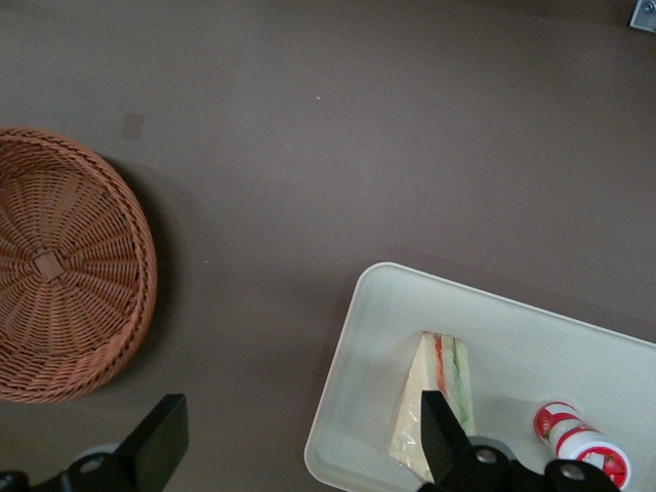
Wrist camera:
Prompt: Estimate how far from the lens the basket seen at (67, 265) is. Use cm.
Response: 45.5 cm

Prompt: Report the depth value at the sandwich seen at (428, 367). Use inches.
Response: 15.8 in

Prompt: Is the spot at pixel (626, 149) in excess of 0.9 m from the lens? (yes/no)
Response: no

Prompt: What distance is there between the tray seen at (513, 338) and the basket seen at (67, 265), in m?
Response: 0.508 m

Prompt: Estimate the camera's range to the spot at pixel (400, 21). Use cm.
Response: 41.9 cm

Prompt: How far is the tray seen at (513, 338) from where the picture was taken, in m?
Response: 0.429 m

